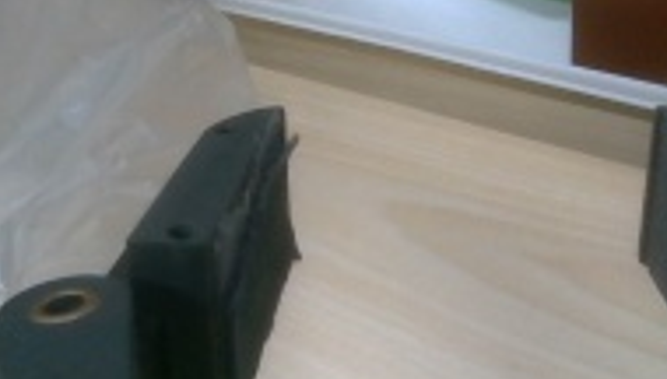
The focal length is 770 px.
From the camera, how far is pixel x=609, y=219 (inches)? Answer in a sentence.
The range from the camera to pixel x=609, y=219 is 8 inches.
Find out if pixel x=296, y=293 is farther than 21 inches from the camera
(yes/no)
No
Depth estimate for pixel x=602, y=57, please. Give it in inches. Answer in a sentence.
The depth of pixel x=602, y=57 is 9 inches.
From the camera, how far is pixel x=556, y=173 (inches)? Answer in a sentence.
The depth of pixel x=556, y=173 is 9 inches.
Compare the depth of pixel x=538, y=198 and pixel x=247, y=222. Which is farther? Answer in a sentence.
Between pixel x=247, y=222 and pixel x=538, y=198, the one that lies farther from the camera is pixel x=538, y=198.
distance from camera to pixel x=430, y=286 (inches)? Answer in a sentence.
Along the camera's viewing axis, pixel x=430, y=286 is 9 inches out.
